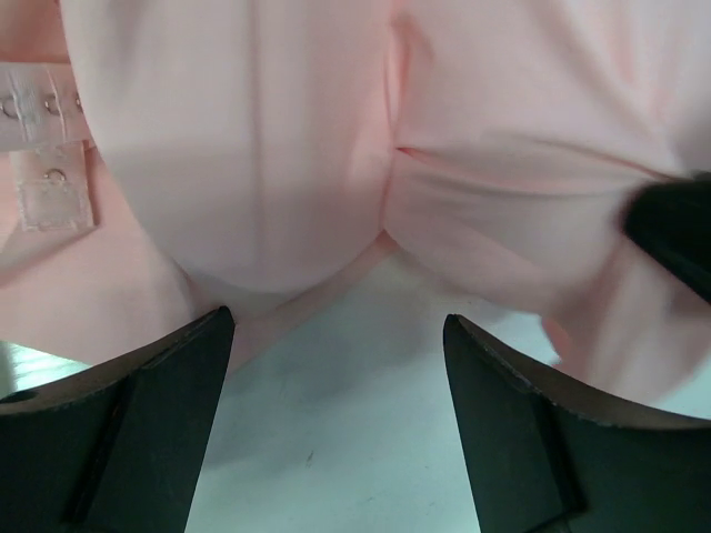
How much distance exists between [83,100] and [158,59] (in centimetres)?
2.2

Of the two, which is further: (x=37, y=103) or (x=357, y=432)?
(x=357, y=432)

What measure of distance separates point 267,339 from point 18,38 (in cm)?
12.1

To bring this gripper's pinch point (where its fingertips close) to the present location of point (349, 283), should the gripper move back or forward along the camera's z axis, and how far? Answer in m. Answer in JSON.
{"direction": "forward", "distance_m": 0.030}

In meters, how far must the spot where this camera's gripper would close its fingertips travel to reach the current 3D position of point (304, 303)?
0.028

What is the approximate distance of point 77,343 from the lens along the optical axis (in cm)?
14.3

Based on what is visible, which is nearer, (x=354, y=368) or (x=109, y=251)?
(x=109, y=251)

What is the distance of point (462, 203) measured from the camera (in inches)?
5.56

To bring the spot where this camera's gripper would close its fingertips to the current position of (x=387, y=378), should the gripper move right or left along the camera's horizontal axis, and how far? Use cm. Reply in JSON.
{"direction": "right", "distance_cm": 2.1}

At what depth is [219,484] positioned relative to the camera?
0.555 ft

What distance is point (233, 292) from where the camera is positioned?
15.1 centimetres

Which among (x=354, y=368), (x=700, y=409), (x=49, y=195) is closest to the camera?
(x=49, y=195)

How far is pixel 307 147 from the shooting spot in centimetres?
14.0

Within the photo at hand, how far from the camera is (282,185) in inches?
5.54

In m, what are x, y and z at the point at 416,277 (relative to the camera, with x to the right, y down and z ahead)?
(0.027, 0.003, 0.192)

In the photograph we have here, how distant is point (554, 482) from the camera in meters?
0.068

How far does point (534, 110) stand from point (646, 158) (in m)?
0.031

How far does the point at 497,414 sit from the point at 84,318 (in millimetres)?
131

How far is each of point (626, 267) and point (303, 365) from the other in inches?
4.68

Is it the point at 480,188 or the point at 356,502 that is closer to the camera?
the point at 480,188

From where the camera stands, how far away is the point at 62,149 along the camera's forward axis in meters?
0.132

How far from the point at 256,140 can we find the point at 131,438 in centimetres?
8.7

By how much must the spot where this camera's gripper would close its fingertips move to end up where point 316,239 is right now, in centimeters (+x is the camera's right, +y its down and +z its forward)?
(-0.7, -2.8, 0.5)

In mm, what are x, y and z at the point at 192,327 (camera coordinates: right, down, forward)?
(-46, 16, 124)

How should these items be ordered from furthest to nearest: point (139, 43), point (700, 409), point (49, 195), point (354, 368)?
point (700, 409) → point (354, 368) → point (49, 195) → point (139, 43)

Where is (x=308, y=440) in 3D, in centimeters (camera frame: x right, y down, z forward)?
(-1.9, 7.2, 18.2)

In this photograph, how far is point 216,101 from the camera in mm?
123
